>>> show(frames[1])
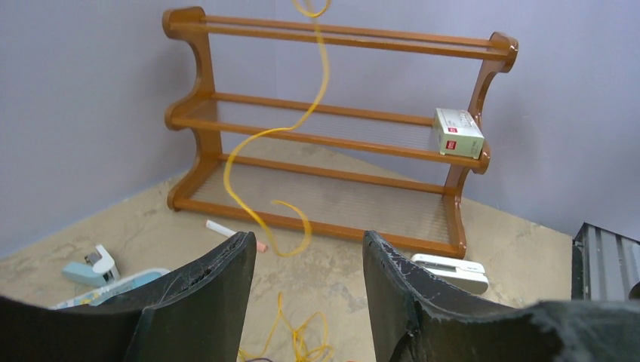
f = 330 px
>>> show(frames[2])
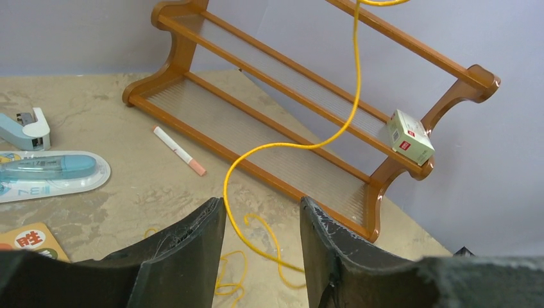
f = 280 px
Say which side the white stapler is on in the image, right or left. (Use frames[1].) Right.
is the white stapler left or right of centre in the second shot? Left.
